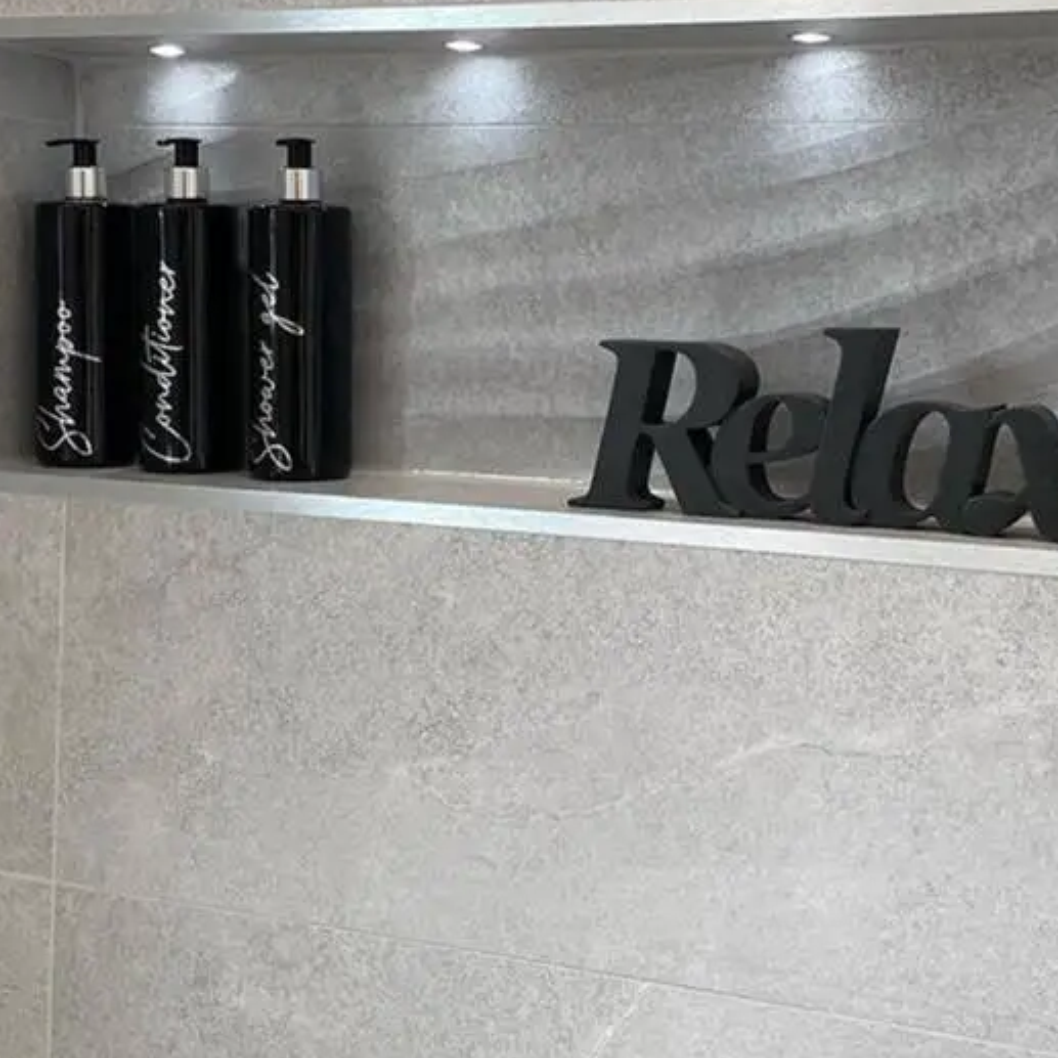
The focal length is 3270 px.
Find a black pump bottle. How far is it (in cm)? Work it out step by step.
Pixel: (185, 324)
Edge pixels: (181, 136), (189, 471)
Size in pixels = sqrt((189 - 181)^2 + (471 - 136)^2) = 335 px
Real size: about 25.0 cm
Depth = focal length * real size / size in pixels = 3270 * 25.0 / 335 = 244.0 cm
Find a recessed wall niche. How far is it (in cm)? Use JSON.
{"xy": [782, 230], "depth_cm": 236.0}
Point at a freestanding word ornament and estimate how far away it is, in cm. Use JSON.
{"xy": [835, 445], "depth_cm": 221.8}
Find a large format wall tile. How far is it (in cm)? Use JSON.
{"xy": [635, 762], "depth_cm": 222.9}
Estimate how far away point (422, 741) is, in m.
2.294
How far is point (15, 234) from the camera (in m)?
2.496
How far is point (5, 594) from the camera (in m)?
2.434
